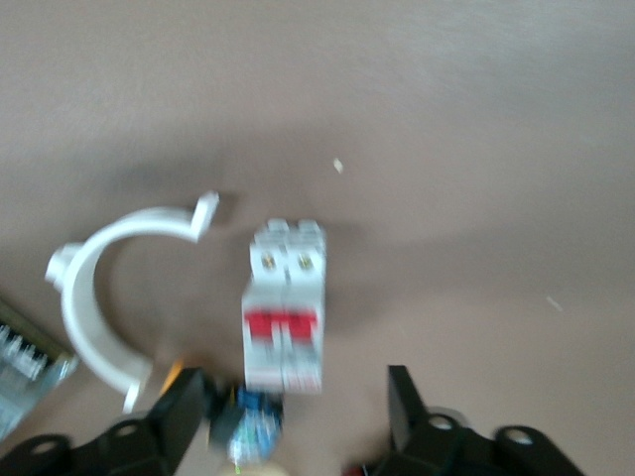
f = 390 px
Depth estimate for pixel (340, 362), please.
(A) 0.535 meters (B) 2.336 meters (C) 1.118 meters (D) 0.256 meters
(D)
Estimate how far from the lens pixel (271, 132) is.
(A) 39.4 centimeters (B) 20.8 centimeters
(B)
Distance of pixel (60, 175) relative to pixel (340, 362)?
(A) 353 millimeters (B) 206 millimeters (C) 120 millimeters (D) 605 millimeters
(B)
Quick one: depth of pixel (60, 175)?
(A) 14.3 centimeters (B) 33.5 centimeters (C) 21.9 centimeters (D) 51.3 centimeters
(C)
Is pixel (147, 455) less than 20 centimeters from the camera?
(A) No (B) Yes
(B)
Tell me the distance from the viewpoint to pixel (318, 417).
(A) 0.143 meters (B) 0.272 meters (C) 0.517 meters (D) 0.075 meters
(B)
